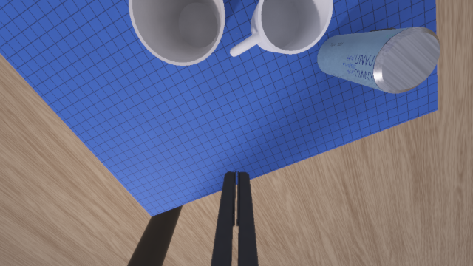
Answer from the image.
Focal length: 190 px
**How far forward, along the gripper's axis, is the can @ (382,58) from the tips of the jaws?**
Approximately 8.4 cm.

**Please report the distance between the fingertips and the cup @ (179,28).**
approx 23.1 cm

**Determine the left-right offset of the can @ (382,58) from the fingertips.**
It comes to 11.9 cm to the right.

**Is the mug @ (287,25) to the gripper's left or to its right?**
Looks like right.

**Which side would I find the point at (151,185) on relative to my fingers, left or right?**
Left for the point at (151,185).

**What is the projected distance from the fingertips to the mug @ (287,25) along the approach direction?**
21.6 cm along the approach axis.

